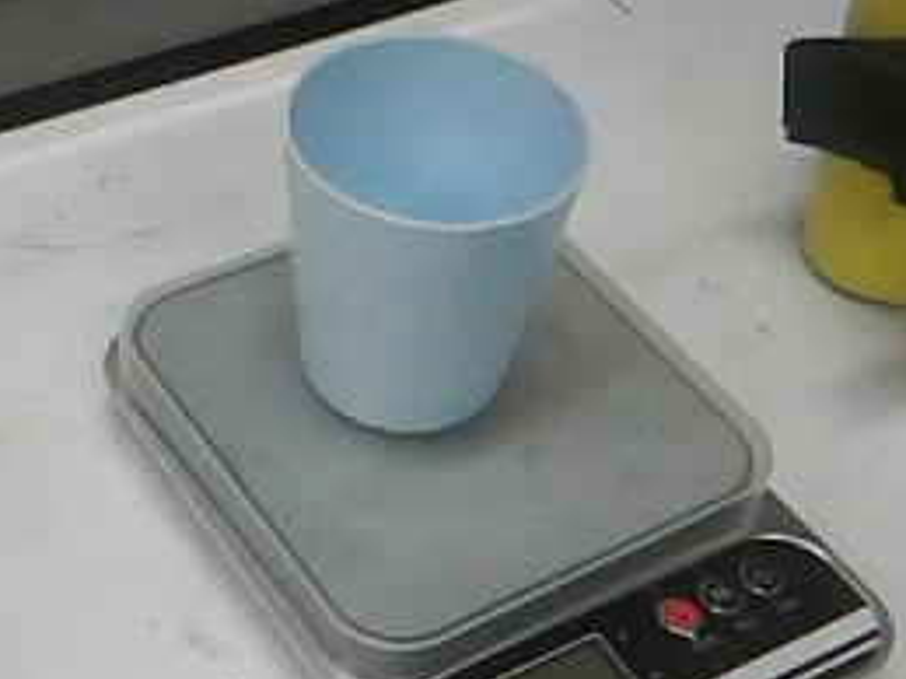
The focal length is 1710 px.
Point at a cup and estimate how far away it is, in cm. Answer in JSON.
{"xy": [435, 148], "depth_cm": 45.2}
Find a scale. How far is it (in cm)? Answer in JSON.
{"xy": [557, 603], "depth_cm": 44.2}
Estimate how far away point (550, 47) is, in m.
0.659
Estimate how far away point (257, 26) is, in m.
0.639
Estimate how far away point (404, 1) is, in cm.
67.2
